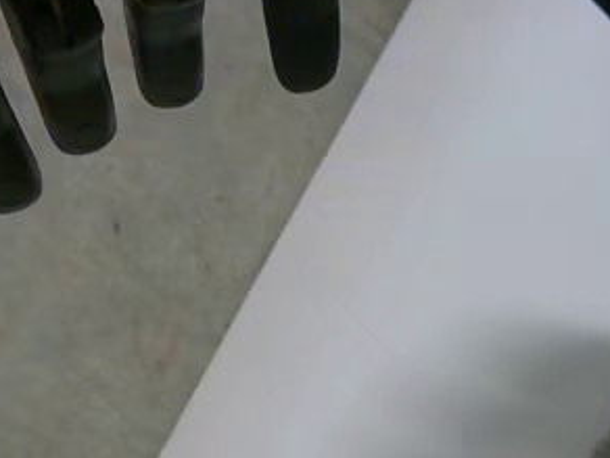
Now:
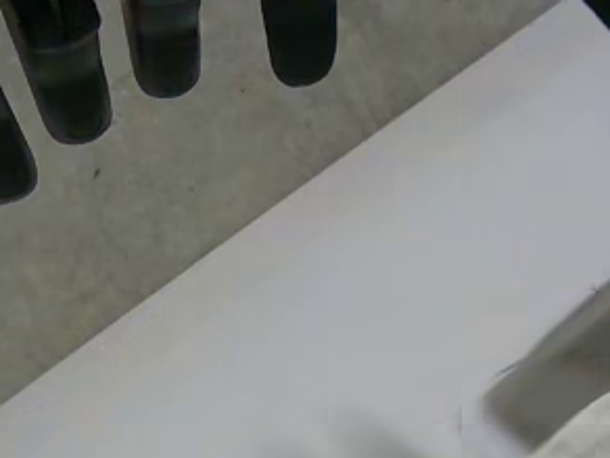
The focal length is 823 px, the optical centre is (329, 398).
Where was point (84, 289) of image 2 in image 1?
[158, 356]
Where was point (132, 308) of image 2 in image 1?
[215, 353]
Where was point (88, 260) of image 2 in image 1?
[149, 323]
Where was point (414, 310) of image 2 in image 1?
[597, 207]
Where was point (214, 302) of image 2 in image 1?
[309, 308]
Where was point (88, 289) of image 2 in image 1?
[162, 354]
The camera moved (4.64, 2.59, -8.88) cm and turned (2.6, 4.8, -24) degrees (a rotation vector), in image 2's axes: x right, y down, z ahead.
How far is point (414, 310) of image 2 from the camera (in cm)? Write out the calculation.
Same point in image 1: (597, 207)
Lens distortion: small
With the camera's turn undone = (597, 207) rotated by (-2.6, -4.8, 24) degrees = (568, 356)
Shift in x = 568 - 414 = 154 px
Pixels from centre = 568 - 329 = 239 px
Depth = (focal length · move right - pixels from centre · move ahead) / shift = (823 · 4.64 - 239 · (-8.88)) / 154 = (3818.72 - (-2122.32)) / 154 = 5941.04 / 154 = 38.6 cm
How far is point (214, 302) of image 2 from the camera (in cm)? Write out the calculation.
Same point in image 1: (309, 308)
Lens distortion: small
With the camera's turn undone = (309, 308) rotated by (-2.6, -4.8, 24) degrees = (273, 330)
Shift in x = 273 - 214 = 59 px
Pixels from centre = 273 - 329 = -56 px
Depth = (focal length · move right - pixels from centre · move ahead) / shift = (823 · 4.64 - (-56) · (-8.88)) / 59 = (3818.72 - 497.28) / 59 = 3321.44 / 59 = 56.3 cm
